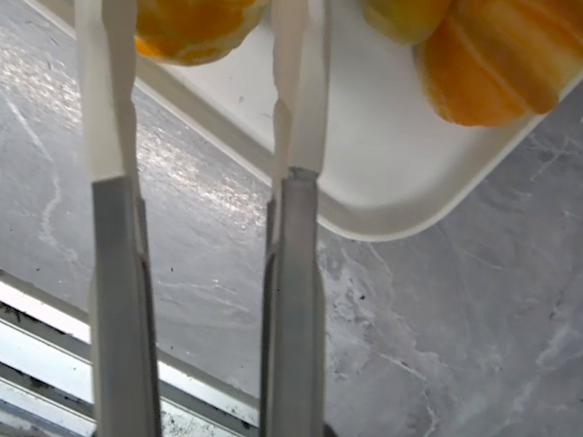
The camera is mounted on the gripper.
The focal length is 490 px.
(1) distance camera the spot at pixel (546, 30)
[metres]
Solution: 0.154m
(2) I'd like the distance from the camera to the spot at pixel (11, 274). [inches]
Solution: 7.9in
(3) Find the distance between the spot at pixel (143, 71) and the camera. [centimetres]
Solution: 16.1cm
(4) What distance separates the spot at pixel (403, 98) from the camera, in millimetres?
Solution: 188mm
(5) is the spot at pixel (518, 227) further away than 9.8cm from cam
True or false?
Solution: true
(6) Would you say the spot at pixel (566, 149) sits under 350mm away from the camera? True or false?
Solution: true
